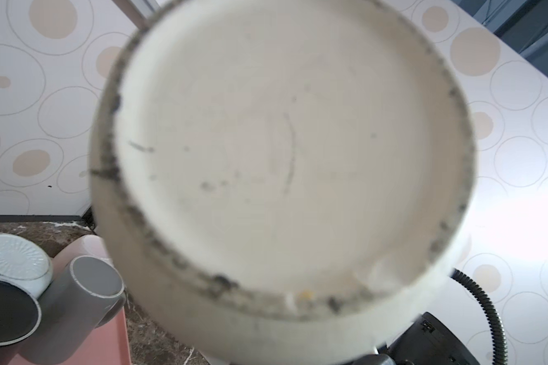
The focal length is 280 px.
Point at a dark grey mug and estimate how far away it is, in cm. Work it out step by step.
Position in the image: (82, 299)
Edges: (44, 291), (90, 332)
Size in pixels = sqrt((90 - 44)^2 + (332 - 291)^2) = 62 px
Real size ≈ 7.5 cm
Distance from the camera = focal length * real size / size in pixels = 280 * 7.5 / 62 = 33.9 cm
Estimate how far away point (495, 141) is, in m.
0.61
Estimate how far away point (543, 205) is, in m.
0.60
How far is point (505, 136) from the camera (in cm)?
60.9
